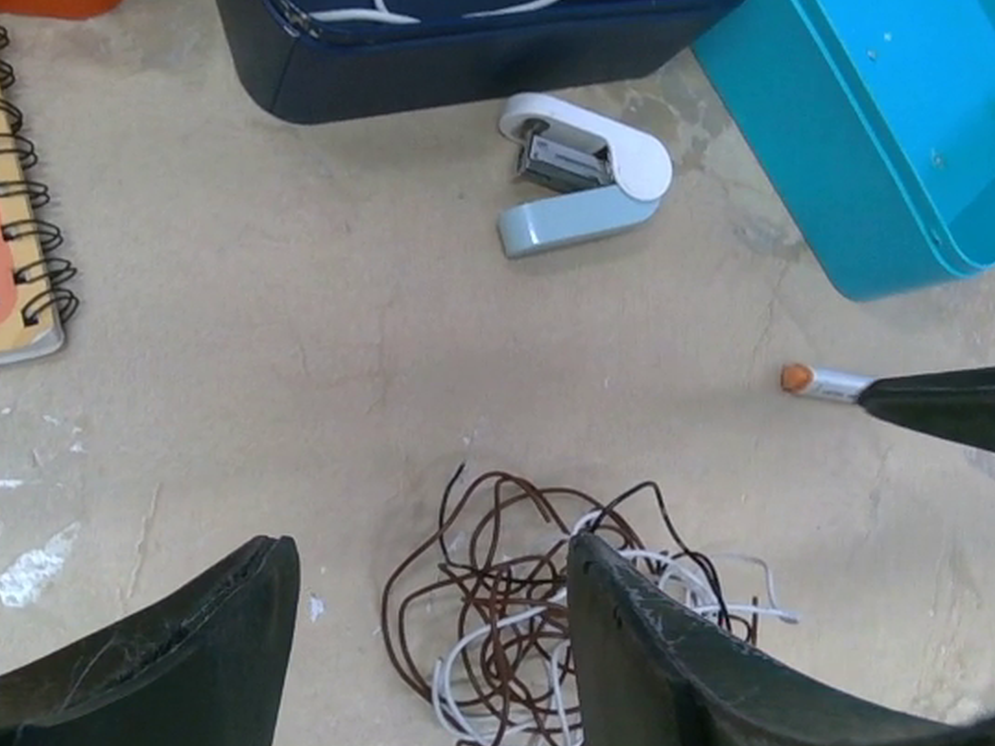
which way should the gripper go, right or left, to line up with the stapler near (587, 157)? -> right
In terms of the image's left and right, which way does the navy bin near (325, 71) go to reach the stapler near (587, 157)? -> right
